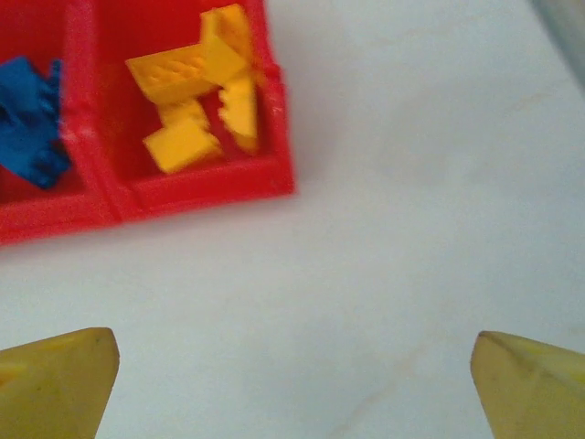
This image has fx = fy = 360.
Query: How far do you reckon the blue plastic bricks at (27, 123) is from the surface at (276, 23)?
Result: About 8.5 in.
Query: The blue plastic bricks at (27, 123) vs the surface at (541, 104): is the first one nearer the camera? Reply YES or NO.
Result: YES
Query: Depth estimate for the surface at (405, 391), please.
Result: About 8.8 in from the camera.
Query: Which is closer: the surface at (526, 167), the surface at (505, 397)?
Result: I'd say the surface at (505, 397).
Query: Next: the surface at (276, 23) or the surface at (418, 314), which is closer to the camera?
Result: The closer one is the surface at (418, 314).
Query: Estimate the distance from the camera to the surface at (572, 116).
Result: Close to 10.9 in.
